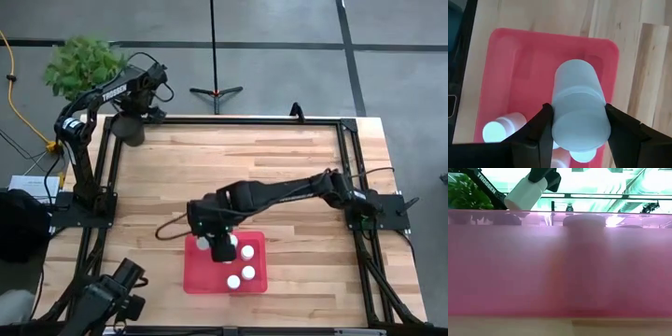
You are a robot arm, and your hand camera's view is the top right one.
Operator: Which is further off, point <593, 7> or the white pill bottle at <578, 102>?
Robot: Point <593, 7> is further away.
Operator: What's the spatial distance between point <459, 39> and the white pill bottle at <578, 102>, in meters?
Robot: approx 0.322 m
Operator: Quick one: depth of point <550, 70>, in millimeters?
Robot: Somewhere near 277 mm.
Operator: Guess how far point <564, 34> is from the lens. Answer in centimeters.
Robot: Its depth is about 27.6 cm.
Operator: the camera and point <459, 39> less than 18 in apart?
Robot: yes
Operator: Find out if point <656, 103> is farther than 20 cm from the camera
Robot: yes
